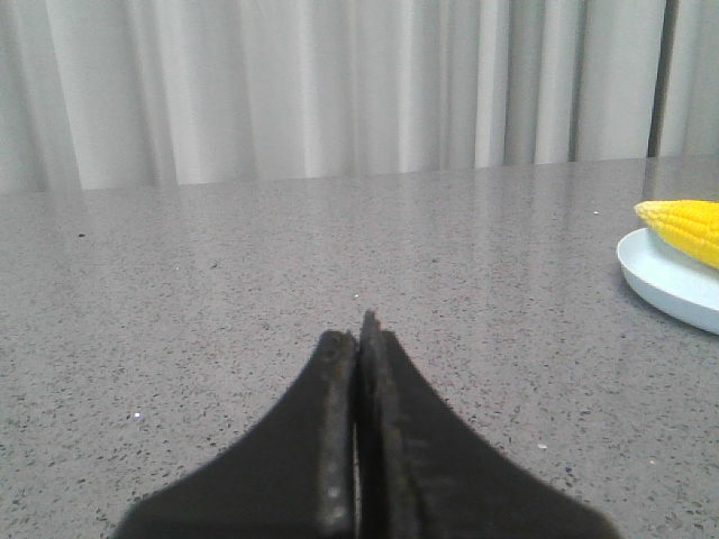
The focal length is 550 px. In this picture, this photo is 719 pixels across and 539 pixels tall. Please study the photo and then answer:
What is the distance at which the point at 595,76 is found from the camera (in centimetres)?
76.8

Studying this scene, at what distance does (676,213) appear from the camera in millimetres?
397

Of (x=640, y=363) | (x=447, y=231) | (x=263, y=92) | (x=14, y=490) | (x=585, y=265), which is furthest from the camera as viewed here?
(x=263, y=92)

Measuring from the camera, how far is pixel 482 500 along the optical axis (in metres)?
0.062

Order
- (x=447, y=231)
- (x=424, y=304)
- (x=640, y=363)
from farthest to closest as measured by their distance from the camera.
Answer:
(x=447, y=231), (x=424, y=304), (x=640, y=363)

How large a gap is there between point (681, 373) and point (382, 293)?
0.185 metres

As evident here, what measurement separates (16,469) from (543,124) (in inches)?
28.26

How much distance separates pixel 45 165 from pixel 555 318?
69.2 cm

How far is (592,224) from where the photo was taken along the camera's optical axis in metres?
0.515

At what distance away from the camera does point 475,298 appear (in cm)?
37.6

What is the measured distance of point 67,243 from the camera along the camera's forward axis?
0.533 meters

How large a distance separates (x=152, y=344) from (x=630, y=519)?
266mm

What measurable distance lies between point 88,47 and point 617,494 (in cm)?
72.0

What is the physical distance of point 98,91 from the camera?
2.293ft

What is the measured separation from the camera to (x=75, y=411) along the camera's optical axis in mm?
277

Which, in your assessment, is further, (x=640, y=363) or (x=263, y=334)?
(x=263, y=334)

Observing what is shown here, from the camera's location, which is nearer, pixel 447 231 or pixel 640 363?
pixel 640 363

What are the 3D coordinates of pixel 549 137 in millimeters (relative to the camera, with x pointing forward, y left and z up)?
(774, -265, 150)

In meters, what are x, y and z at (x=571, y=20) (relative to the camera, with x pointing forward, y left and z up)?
(0.727, -0.276, 0.293)

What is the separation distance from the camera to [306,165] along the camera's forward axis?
2.463ft

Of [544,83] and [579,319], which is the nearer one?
[579,319]

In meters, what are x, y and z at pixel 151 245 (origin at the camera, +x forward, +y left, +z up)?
(0.514, 0.194, -0.001)

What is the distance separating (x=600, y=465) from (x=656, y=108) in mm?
693
